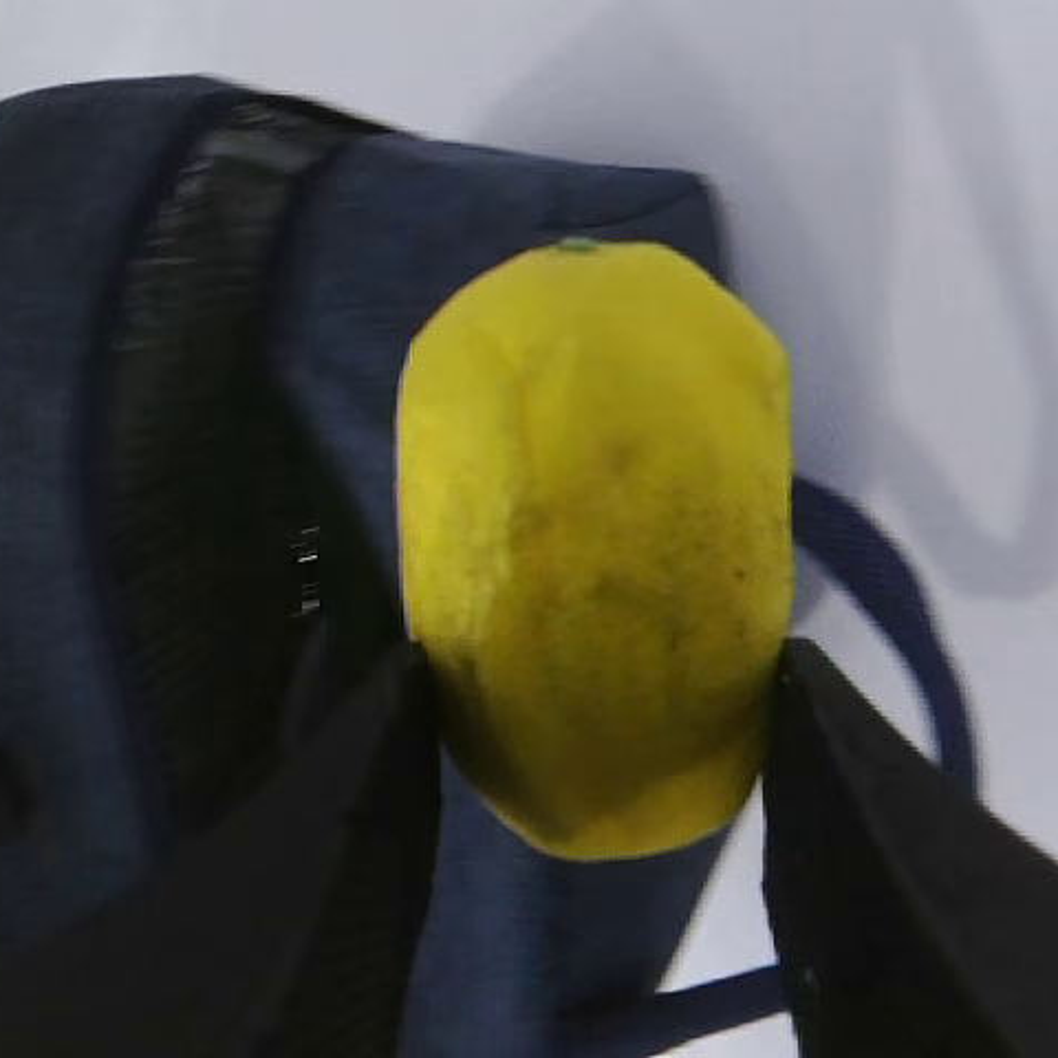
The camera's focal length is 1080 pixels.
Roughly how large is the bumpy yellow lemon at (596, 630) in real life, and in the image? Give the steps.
Actual span ≈ 6.6 cm
Edge pixels: (591, 243), (600, 858)
Span in the image = √((600 − 591)² + (858 − 243)²) = 615 px
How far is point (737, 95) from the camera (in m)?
0.34
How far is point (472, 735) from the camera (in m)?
0.11
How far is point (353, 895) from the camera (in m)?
0.08
